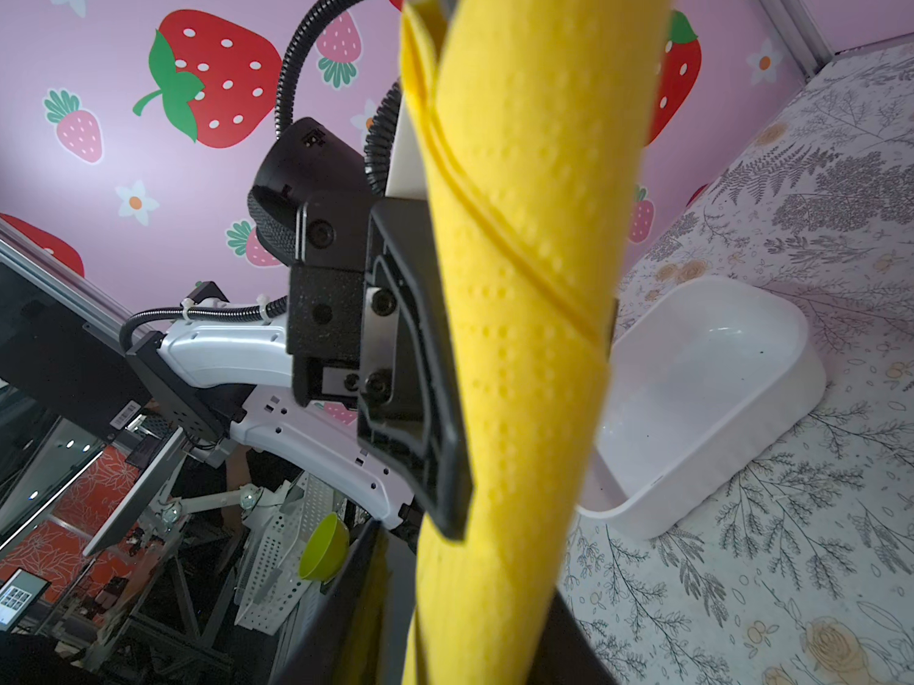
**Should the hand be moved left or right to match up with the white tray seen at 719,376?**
right

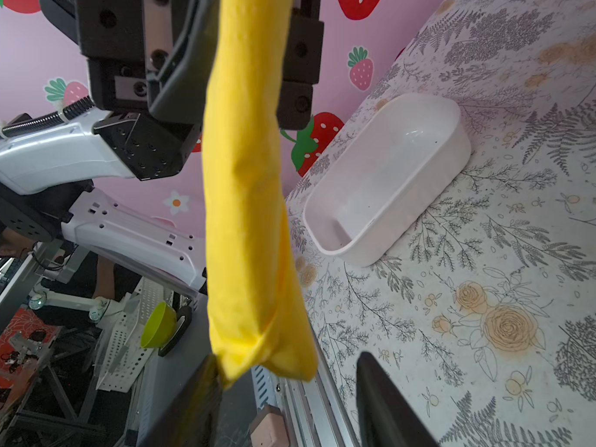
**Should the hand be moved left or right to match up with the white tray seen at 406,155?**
right

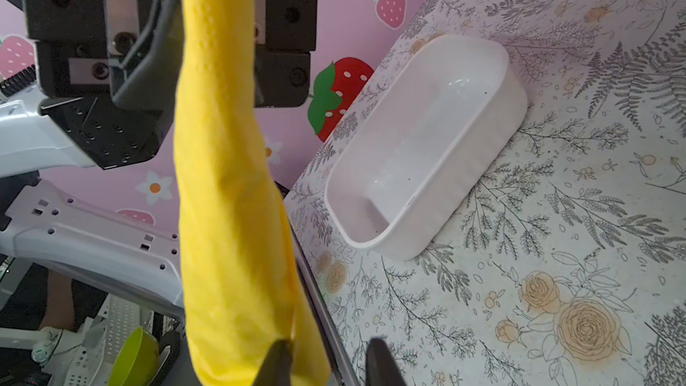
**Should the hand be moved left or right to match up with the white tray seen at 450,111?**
right

